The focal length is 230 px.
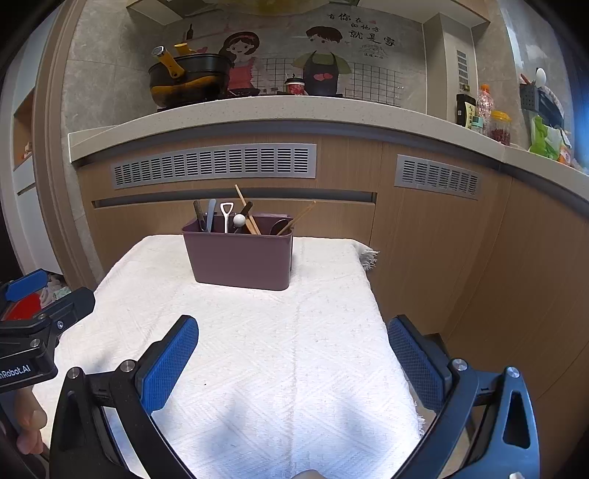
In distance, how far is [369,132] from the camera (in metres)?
0.435

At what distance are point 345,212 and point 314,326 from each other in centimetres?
31.1

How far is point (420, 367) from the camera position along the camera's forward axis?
7.1cm

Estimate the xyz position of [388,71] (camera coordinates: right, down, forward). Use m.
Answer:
(0.448, -0.840, 0.748)

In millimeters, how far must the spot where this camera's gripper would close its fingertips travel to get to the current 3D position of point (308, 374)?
159

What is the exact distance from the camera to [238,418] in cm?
18.6

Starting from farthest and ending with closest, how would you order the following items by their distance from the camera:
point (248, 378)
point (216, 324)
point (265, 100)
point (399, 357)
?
point (265, 100) → point (216, 324) → point (248, 378) → point (399, 357)

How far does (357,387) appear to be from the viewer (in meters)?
0.222

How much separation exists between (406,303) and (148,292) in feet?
2.355

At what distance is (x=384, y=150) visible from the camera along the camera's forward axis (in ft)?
1.485

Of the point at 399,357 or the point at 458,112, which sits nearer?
the point at 399,357

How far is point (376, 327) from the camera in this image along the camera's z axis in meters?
0.304

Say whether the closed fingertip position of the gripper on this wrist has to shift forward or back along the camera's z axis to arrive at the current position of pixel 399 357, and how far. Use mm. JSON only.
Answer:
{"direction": "back", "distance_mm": 39}

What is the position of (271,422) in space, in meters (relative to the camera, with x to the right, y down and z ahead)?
(-0.022, 0.179, 0.185)

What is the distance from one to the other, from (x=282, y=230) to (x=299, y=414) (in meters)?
0.265

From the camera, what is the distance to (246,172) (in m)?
0.491

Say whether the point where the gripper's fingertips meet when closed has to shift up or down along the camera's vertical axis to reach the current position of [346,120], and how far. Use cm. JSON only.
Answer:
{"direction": "up", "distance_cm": 30.4}

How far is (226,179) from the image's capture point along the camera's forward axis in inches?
19.69

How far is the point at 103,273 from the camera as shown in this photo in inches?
25.74

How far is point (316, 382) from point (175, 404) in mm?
168

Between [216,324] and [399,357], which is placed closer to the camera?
[399,357]

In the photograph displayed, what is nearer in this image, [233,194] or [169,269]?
[169,269]

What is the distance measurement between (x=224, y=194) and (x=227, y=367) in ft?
1.337

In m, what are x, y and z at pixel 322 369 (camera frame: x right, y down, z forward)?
(0.036, 0.144, 0.247)

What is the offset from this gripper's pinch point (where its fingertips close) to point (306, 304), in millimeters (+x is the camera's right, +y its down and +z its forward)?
(20, 49, 221)

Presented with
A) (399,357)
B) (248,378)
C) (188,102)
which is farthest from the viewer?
(188,102)

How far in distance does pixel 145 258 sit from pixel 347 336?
458 millimetres
